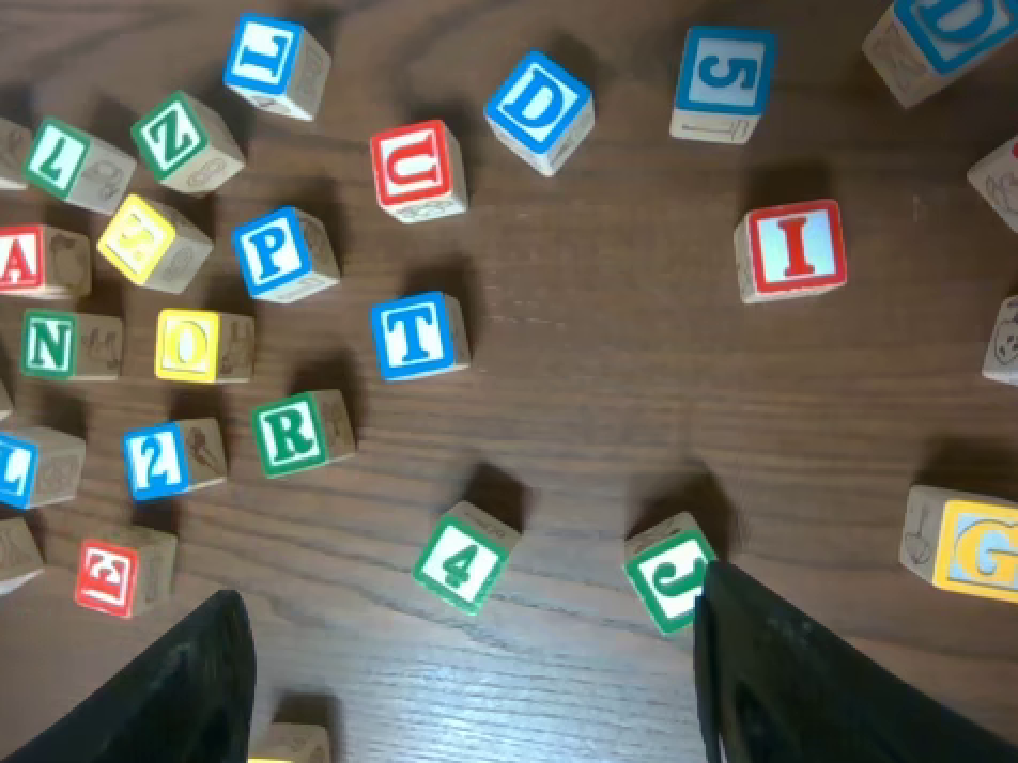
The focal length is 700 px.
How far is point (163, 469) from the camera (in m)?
0.30
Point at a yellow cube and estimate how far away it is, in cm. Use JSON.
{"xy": [202, 353], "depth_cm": 29.2}
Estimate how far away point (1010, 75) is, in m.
0.25
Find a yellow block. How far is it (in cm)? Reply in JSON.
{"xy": [142, 234], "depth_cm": 29.9}
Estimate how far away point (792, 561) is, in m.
0.27
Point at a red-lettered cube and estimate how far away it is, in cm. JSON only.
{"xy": [788, 238], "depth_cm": 23.8}
